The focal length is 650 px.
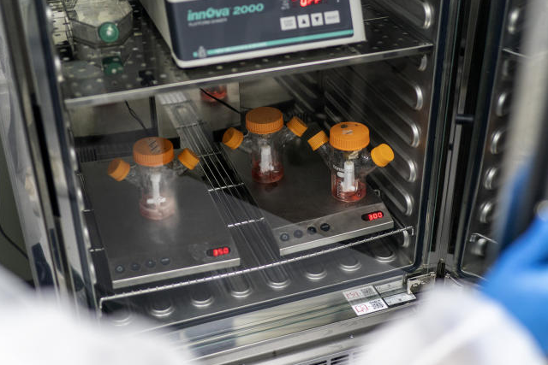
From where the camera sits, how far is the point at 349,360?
1489mm

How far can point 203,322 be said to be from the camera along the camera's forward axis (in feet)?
4.71

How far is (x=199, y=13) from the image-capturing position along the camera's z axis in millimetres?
1228

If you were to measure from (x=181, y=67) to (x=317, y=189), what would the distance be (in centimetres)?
56

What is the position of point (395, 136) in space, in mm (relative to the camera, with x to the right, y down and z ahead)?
(297, -113, 1603)

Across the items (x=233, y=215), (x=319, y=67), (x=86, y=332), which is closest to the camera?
(x=86, y=332)

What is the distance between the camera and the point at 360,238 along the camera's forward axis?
163cm

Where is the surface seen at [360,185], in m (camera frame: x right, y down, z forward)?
(0.22, 0.01, 1.64)

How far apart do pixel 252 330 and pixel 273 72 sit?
57cm

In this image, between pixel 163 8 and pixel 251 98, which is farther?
pixel 251 98

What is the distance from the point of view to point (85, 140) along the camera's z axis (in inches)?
62.4

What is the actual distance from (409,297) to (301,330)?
0.27 meters

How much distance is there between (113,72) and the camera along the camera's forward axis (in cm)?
122

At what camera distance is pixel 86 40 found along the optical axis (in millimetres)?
1288

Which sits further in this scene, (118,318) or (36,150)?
(118,318)

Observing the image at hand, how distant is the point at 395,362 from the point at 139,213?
3.36 feet

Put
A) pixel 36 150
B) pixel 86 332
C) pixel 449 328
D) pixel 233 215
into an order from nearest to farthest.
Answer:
pixel 86 332, pixel 449 328, pixel 36 150, pixel 233 215

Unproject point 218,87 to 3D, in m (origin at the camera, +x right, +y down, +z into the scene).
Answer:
(-0.15, -0.25, 1.73)

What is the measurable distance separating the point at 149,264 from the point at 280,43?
556mm

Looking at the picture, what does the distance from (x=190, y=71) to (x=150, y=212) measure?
0.43 m

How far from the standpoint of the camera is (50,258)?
1.21m

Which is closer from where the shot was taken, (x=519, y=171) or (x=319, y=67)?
(x=519, y=171)

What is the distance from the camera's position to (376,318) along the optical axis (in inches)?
58.2
